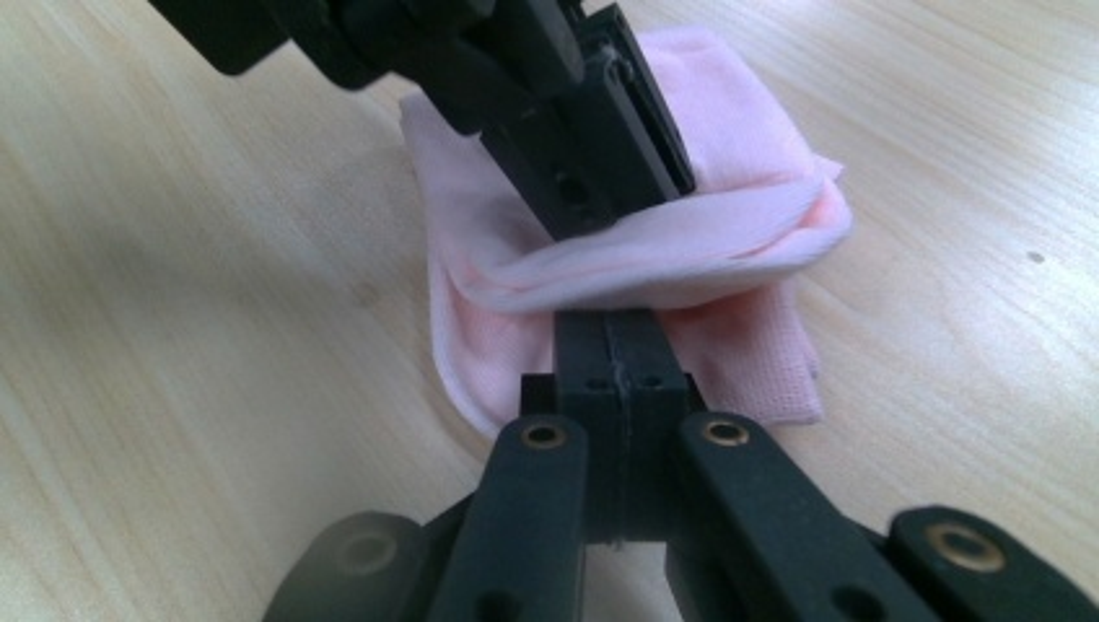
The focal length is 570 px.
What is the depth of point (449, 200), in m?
0.118
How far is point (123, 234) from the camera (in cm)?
13.2
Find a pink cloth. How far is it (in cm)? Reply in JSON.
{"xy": [695, 257], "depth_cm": 8.9}
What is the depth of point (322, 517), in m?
0.100
